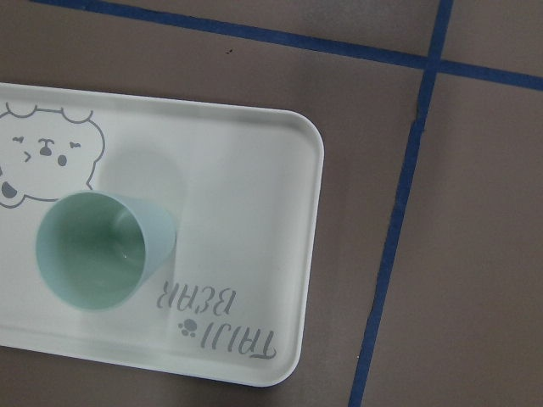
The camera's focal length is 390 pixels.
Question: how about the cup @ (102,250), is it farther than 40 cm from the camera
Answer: no

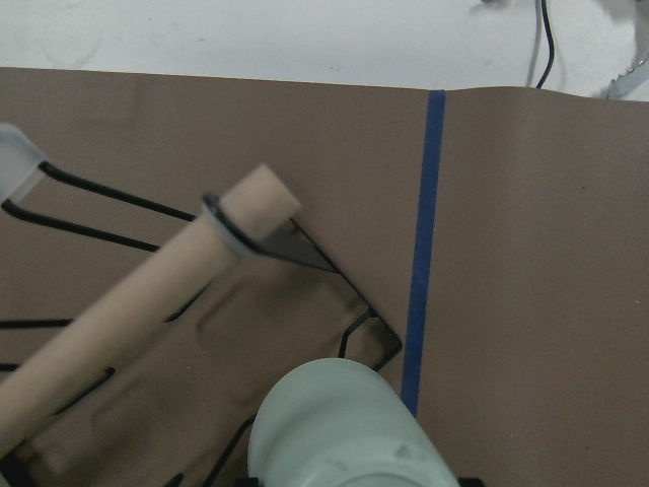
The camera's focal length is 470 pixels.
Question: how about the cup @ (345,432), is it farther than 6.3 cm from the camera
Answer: yes

